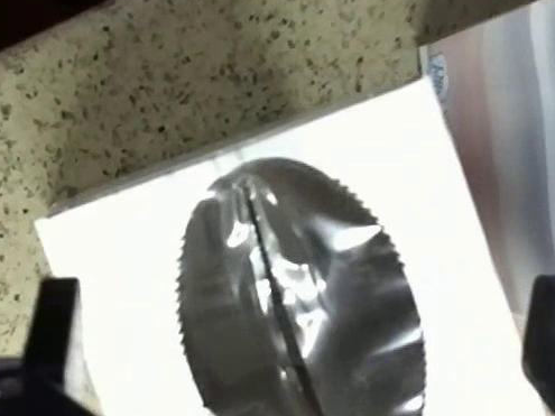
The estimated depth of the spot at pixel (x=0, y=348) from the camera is 32.2 cm.
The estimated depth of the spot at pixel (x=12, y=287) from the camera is 32.3 cm.
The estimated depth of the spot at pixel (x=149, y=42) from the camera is 33.6 cm.
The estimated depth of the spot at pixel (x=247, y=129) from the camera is 34.8 cm.
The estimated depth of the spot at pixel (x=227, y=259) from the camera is 21.4 cm.
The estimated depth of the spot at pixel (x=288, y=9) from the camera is 35.1 cm.
